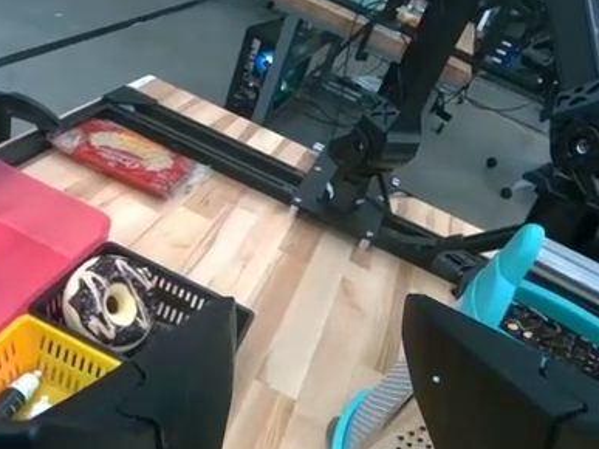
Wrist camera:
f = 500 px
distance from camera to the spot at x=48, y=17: 306 cm.
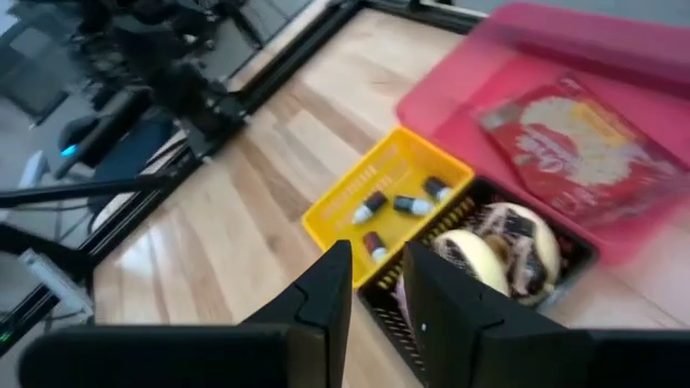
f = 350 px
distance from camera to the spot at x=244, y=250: 49 cm.
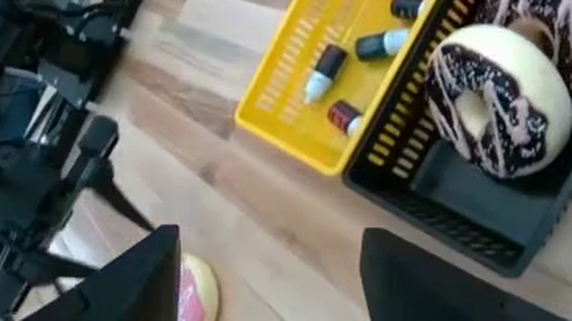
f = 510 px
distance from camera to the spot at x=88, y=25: 66 cm.
